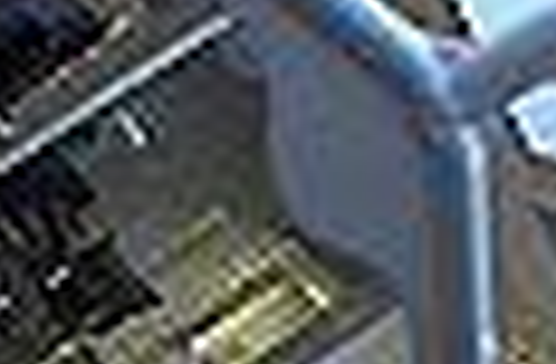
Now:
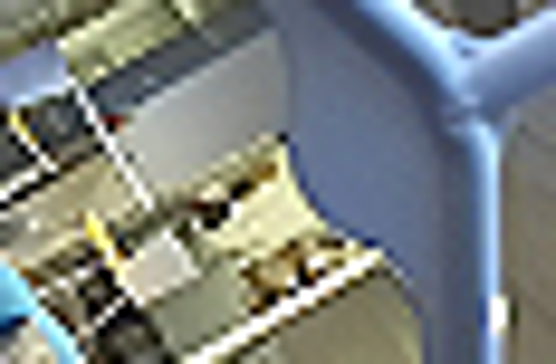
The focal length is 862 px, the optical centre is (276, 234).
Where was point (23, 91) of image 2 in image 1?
out of view
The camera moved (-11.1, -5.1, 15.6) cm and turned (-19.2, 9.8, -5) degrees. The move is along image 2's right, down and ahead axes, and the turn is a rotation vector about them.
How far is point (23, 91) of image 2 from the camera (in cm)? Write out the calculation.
Same point in image 1: out of view, so can't triangulate
Depth: about 348.7 cm
